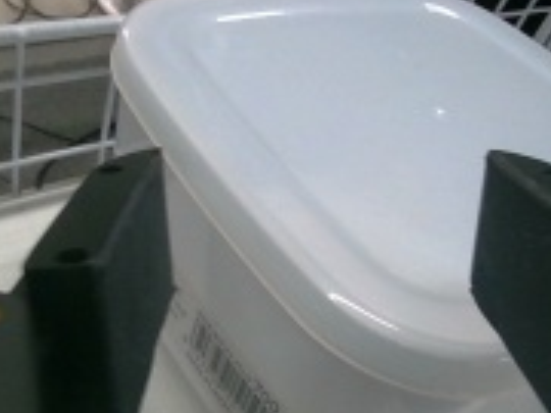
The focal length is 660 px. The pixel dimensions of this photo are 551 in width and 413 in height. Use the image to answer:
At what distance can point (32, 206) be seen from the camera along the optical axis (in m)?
0.186

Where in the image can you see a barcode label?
[228, 383]

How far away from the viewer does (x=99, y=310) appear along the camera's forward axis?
75 millimetres

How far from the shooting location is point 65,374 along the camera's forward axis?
0.077 metres

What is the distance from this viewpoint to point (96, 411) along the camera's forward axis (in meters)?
0.079

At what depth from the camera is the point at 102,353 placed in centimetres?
7.6

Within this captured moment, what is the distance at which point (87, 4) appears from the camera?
72.29 inches

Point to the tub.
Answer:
(362, 160)

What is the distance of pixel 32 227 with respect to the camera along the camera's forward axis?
0.590ft
